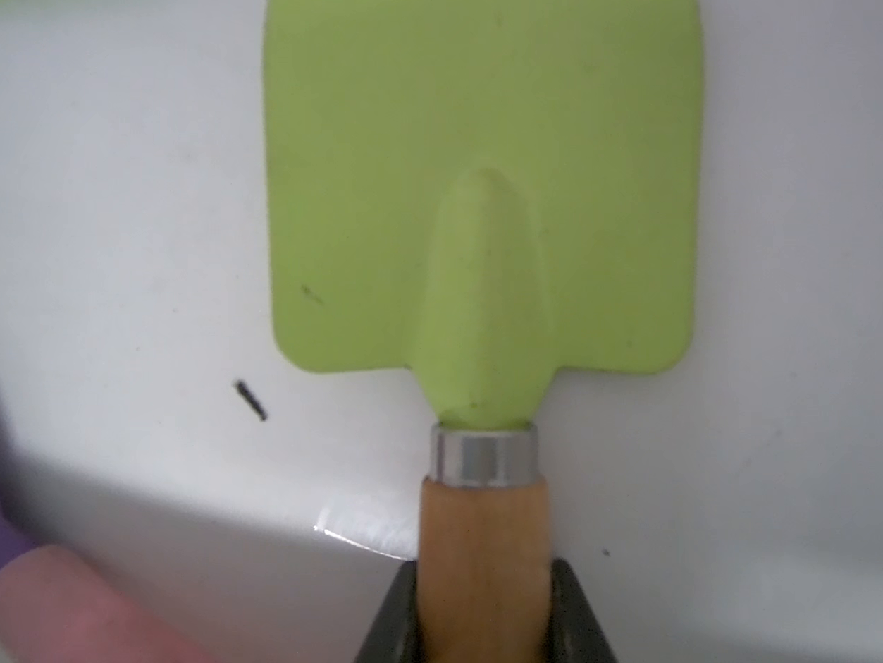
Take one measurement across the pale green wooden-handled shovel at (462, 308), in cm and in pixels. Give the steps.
Actual size ≈ 7.2 cm
Edge pixels: (273, 308), (691, 308)
Apparent size = 691 - 273 = 418 px
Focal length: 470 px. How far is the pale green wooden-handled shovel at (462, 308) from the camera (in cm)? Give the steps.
Distance = focal length * actual size / apparent size = 470 * 7.2 / 418 = 8.1 cm
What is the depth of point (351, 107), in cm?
8.1
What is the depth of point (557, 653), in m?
0.076
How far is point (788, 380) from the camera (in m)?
0.083
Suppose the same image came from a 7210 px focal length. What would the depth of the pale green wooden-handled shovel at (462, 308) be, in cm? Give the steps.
Distance = focal length * actual size / apparent size = 7210 * 7.2 / 418 = 124.2 cm
